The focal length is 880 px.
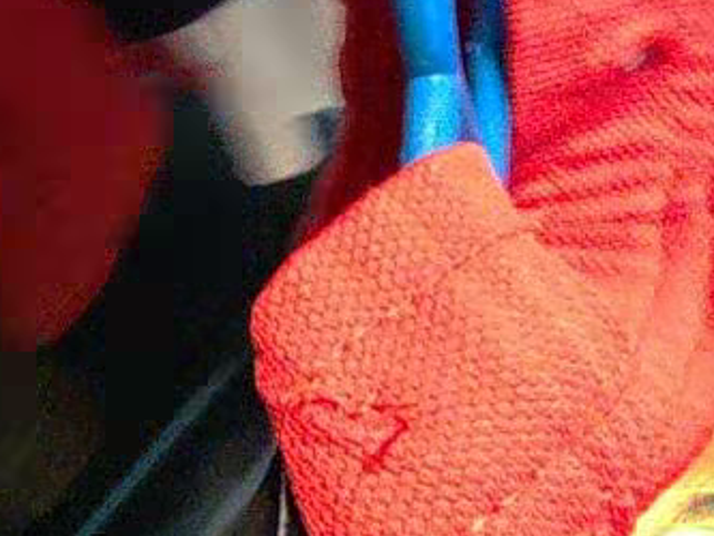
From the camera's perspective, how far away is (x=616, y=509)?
6.8 cm

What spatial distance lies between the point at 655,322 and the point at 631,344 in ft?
0.034

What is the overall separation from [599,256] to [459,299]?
0.030 meters

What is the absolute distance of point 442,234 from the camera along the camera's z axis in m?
0.071

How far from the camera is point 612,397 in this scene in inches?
2.71

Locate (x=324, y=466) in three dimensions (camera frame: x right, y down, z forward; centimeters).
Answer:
(-0.3, 1.6, 6.8)

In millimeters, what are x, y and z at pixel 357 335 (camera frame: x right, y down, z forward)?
(0, 5, 69)

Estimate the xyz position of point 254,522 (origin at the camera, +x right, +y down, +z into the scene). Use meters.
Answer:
(-0.009, 0.022, 0.074)

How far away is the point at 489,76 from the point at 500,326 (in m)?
0.042

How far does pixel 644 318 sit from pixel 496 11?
4.0 centimetres

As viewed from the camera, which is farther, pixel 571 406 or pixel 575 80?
pixel 575 80

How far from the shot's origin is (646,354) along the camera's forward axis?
0.080 metres

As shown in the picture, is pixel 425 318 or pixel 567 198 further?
pixel 567 198

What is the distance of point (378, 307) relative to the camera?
6.9 centimetres

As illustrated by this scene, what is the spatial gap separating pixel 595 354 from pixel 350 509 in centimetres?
2.3

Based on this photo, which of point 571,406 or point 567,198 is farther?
point 567,198

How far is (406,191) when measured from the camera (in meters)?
0.073

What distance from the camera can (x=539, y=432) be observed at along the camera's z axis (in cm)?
6.5

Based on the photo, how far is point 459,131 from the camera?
8.4 centimetres

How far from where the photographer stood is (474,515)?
63 millimetres
